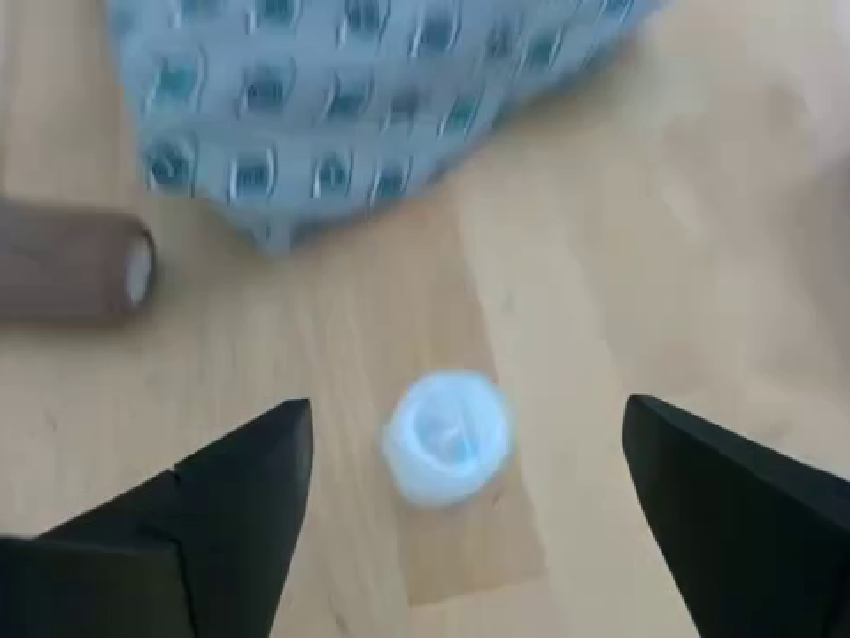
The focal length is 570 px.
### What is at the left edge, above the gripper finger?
It is a brown cylindrical object with a pale spot on its end.

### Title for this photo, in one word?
Reaching

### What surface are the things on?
They are on a light wooden surface.

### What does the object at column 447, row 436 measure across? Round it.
2 inches

